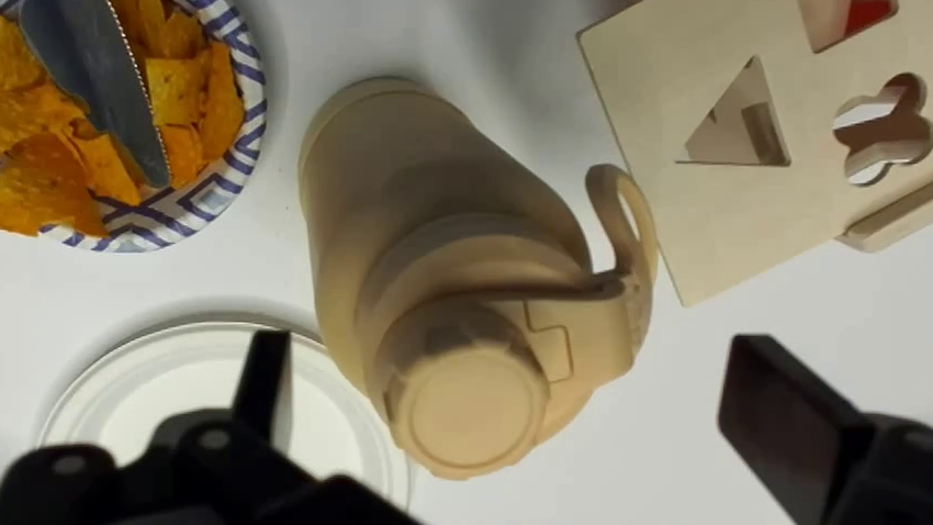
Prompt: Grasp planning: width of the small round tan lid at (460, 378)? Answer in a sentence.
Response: For the small round tan lid at (460, 378), the width is 3.9 cm.

